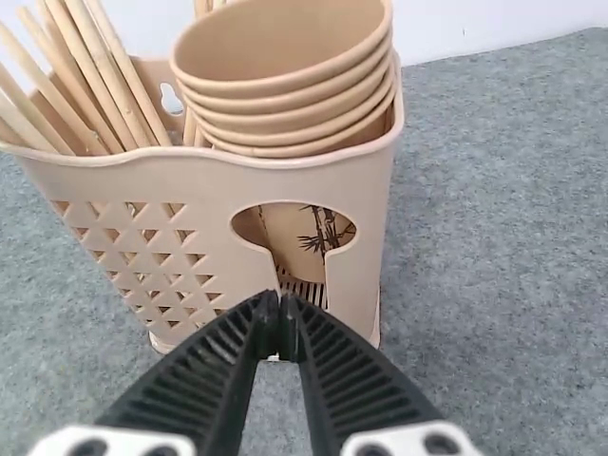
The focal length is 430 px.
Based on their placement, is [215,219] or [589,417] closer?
[215,219]

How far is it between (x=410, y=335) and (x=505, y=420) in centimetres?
6.0

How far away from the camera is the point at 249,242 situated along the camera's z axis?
0.17 meters

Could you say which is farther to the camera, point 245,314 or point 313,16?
point 313,16

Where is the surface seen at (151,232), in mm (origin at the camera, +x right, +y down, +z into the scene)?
(-61, 3, 176)

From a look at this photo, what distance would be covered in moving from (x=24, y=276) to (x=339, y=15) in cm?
29.4

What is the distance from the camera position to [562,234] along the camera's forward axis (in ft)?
0.89

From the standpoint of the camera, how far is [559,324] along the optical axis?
0.24 metres

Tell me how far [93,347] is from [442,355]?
0.21m

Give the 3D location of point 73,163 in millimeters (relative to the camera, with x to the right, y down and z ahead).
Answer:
(-75, -20, 142)

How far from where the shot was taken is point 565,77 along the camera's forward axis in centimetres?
37.1

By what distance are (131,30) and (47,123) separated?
267 mm

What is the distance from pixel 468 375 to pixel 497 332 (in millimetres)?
31

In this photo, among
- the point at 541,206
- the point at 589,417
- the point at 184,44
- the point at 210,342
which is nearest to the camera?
the point at 210,342

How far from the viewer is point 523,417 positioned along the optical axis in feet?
0.69

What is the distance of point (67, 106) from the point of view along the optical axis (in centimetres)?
16.7

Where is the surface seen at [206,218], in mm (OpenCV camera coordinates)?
(-35, -2, 159)

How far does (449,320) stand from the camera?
0.810 ft

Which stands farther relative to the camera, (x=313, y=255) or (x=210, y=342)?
(x=313, y=255)

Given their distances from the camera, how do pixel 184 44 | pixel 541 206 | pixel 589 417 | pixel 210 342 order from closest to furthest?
pixel 210 342 → pixel 184 44 → pixel 589 417 → pixel 541 206

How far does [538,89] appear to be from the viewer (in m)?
0.37

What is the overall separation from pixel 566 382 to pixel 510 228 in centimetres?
10.0

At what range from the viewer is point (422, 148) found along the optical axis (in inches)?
13.45
